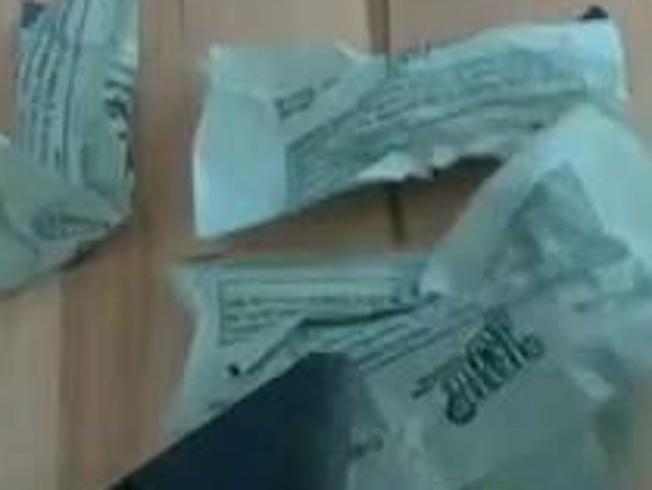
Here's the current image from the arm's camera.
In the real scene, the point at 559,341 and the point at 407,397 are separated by 0.7 inches, point to point.
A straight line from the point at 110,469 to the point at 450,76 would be 2.5 inches long.
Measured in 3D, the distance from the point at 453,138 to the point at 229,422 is 2.2 inches.
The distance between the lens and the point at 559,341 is 4.2 inches.
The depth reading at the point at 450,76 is 5.1 inches.
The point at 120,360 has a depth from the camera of 5.2 inches.
